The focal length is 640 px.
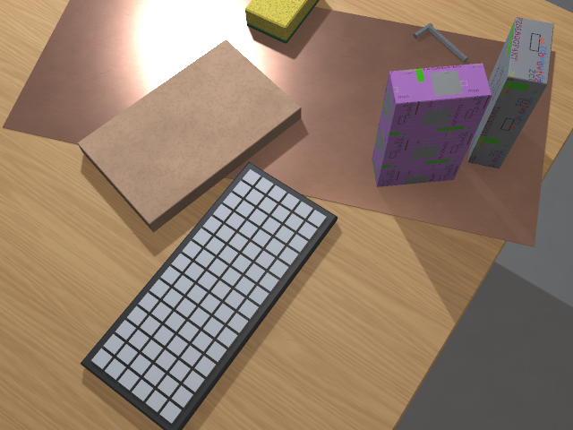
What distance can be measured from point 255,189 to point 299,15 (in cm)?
26.6

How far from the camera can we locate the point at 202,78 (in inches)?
32.36

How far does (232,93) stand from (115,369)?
363 mm

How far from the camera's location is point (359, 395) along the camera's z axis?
26.54 inches

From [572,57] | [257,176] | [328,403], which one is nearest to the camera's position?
[328,403]

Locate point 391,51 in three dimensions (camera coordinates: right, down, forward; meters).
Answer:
(0.142, -0.221, 0.865)

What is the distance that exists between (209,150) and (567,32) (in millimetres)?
516

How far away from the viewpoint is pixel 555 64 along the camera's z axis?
2.796ft

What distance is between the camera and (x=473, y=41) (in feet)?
2.85

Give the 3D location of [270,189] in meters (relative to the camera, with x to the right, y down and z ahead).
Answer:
(-0.019, -0.030, 0.764)

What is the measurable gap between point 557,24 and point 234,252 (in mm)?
551

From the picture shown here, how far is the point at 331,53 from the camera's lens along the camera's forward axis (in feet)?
2.84

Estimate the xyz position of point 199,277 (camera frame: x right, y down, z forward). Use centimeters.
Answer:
(-9.8, 7.0, 71.7)

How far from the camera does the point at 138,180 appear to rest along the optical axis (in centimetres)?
76.0

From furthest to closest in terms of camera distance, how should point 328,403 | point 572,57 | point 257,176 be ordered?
point 572,57
point 257,176
point 328,403

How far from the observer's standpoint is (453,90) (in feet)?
2.05

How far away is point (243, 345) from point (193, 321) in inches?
2.38

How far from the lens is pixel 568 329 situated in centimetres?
137.2

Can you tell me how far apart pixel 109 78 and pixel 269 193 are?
0.29 metres

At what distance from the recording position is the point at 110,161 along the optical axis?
30.39 inches

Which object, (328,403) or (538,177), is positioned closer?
(328,403)

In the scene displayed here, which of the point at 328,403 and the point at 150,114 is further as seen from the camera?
the point at 150,114

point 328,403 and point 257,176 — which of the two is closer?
point 328,403
